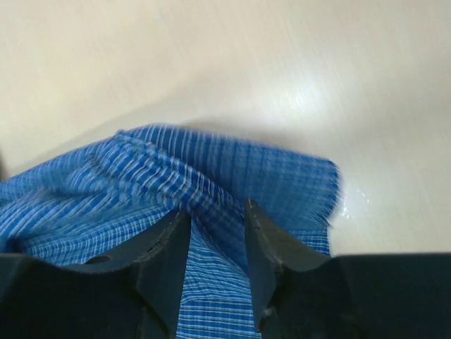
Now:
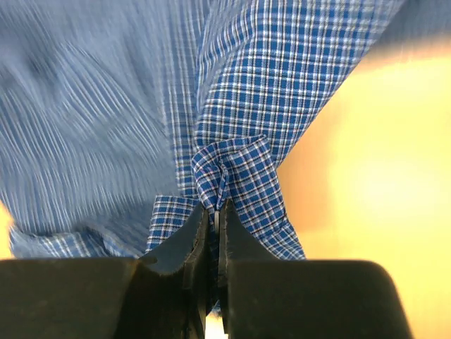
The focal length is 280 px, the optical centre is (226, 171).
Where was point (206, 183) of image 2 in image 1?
moved
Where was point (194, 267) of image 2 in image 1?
on the gripper
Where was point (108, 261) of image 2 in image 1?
on the gripper
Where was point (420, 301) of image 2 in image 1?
out of view
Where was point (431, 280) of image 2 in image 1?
out of view
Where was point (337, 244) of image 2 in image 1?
out of view
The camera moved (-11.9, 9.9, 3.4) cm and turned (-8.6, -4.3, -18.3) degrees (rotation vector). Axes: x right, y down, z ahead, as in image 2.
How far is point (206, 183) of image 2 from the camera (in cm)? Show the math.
Match in image 1: it moved, so can't triangulate
Depth ≈ 14.0 cm
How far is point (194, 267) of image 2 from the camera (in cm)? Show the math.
Match in image 1: it moves with the camera, so can't triangulate
Depth ≈ 6.7 cm
